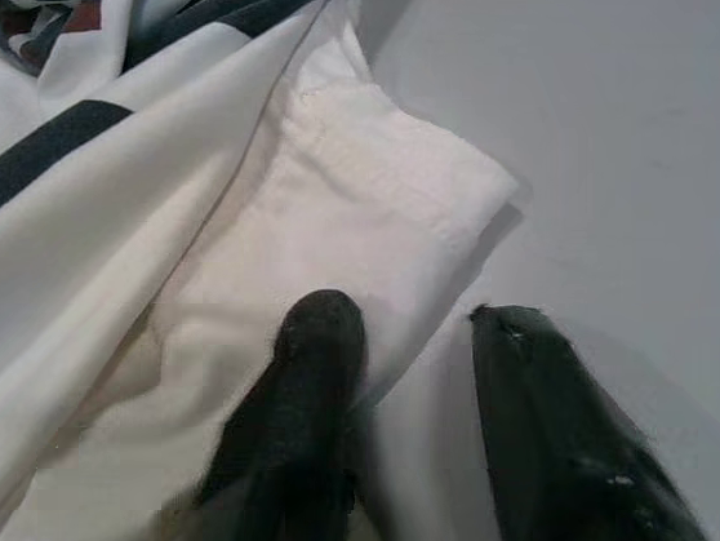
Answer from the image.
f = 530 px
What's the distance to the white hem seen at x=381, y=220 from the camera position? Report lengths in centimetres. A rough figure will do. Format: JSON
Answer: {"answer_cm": 12}
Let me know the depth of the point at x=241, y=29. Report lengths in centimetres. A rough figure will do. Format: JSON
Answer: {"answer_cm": 13}
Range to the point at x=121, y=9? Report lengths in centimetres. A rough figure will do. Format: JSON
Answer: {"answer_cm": 13}
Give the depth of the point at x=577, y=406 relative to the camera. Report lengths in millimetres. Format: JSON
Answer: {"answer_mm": 66}
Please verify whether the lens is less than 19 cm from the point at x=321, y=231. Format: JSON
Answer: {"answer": true}
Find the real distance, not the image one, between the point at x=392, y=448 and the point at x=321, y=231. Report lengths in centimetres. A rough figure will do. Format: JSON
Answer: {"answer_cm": 5}
